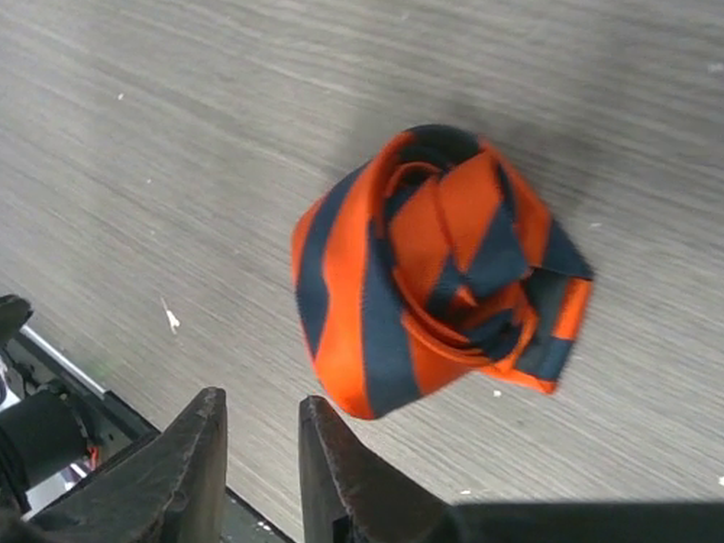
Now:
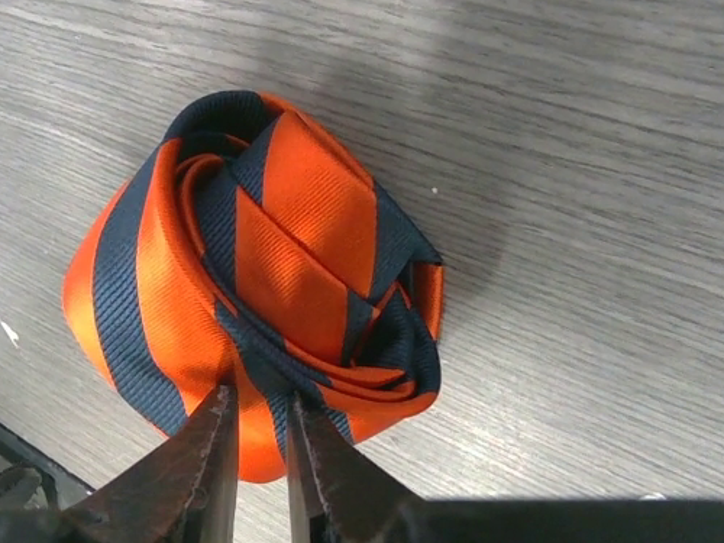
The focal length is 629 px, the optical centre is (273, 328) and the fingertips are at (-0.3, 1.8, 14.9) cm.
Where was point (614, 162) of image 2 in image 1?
out of view
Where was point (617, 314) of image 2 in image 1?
[723, 325]
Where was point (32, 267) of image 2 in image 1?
[218, 263]
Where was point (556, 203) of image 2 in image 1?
[687, 240]
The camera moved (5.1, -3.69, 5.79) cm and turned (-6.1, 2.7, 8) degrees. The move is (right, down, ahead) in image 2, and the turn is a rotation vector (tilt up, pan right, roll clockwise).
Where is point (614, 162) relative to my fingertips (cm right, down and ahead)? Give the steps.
In image 1: out of view, so can't triangulate
Depth ≈ 12.0 cm
Right of the camera = (x - centre x) × depth / focal length = (614 - 273) × 12.0 / 629 = 6.5 cm
Down from the camera = (y - centre y) × depth / focal length = (162 - 328) × 12.0 / 629 = -3.2 cm
Offset = (right, down, depth) - fingertips = (6.5, -3.2, 12.0) - (-0.3, 1.8, 14.9) = (6.8, -5.0, -2.9) cm
Would closing now pinch that exact spot? no
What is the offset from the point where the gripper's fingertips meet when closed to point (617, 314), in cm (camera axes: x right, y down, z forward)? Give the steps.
In image 1: (723, 325)
Lens distortion: small
With the camera's turn undone = (723, 325) rotated by (6.1, -2.7, -8) degrees = (675, 200)
Parallax in y = 200 - 314 = -114 px
Pixels from centre = 200 - 328 = -128 px
Depth = (focal length × move down - pixels from centre × move ahead) / parallax = (629 × (-3.69) - (-128) × 5.79) / (-114) = (-2321.01 - (-741.12)) / (-114) = -1579.89 / (-114) = 13.9 cm
Right of the camera = (x - centre x) × depth / focal length = (617 - 273) × 13.9 / 629 = 7.6 cm
Down from the camera = (y - centre y) × depth / focal length = (314 - 328) × 13.9 / 629 = -0.3 cm
Offset = (right, down, depth) - fingertips = (7.6, -0.3, 13.9) - (-0.3, 1.8, 14.9) = (7.9, -2.1, -1.0) cm
Would closing now pinch that exact spot? no
